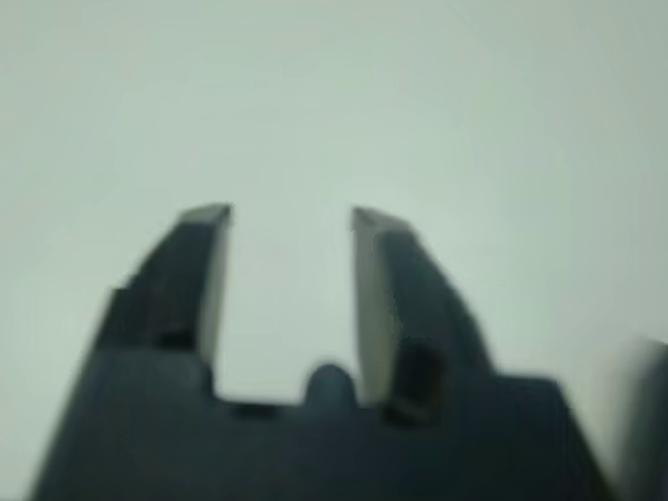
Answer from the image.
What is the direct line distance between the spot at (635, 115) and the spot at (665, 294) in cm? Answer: Around 9.6cm.
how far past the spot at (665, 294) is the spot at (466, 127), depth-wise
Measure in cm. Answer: Around 6.2cm.
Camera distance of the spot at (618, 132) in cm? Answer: Around 26.0cm.
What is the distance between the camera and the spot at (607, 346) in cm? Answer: Around 20.0cm.
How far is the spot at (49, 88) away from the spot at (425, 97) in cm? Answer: Around 23.5cm.
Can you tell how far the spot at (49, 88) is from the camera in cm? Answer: Around 33.7cm.
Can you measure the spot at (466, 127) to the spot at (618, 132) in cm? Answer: Around 6.6cm.
